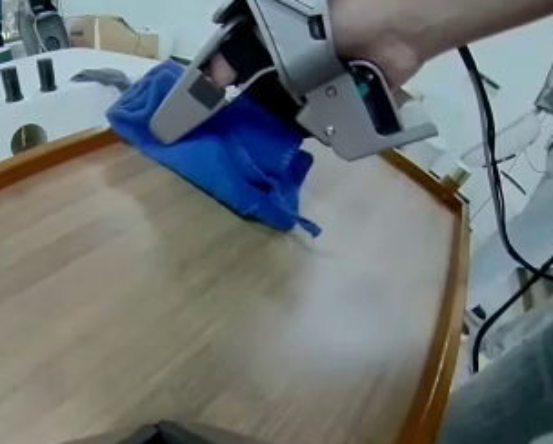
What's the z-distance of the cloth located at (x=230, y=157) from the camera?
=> Its depth is about 0.192 meters.
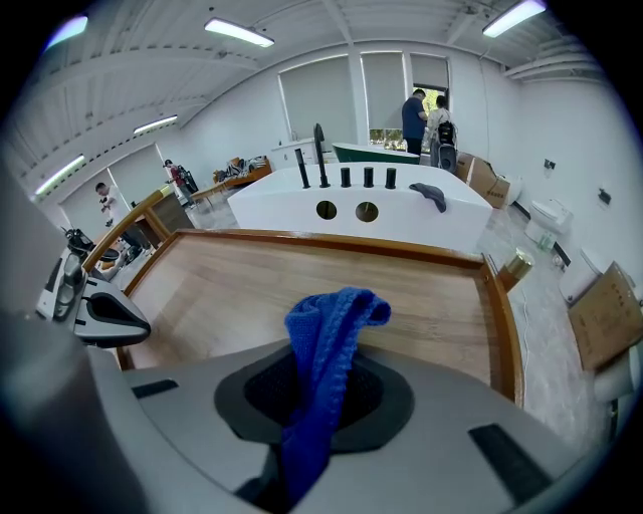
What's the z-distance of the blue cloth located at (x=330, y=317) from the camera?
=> Its depth is about 0.082 meters.
